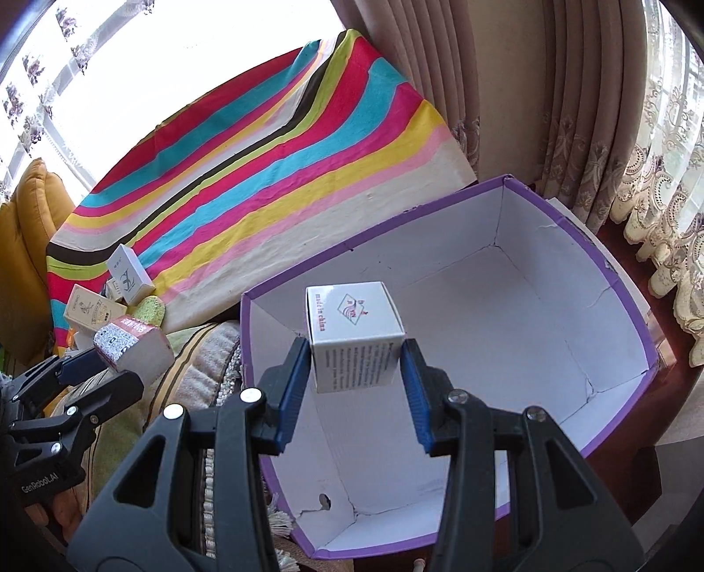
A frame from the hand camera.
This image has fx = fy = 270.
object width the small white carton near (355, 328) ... 4.0 cm
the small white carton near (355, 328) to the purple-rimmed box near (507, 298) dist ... 24.1 cm
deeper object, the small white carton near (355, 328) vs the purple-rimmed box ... The purple-rimmed box
